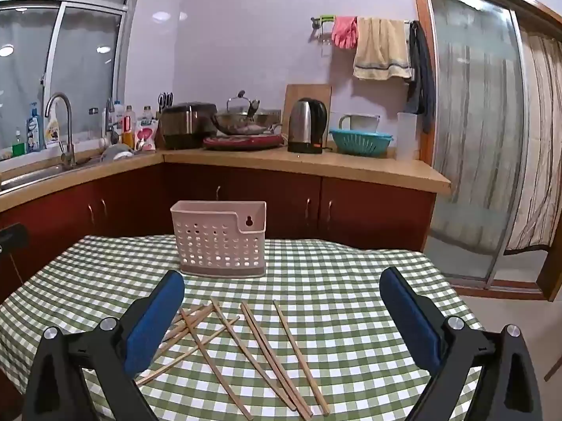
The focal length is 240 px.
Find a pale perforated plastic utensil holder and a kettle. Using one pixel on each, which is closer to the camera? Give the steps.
Pale perforated plastic utensil holder: at (218, 235), depth ≈ 44.6 cm
Kettle: at (308, 117), depth ≈ 92.6 cm
Comparison: 44.6 < 92.6
Closer to the camera: pale perforated plastic utensil holder
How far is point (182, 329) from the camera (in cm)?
32.8
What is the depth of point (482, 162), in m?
1.122
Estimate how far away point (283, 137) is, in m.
1.241
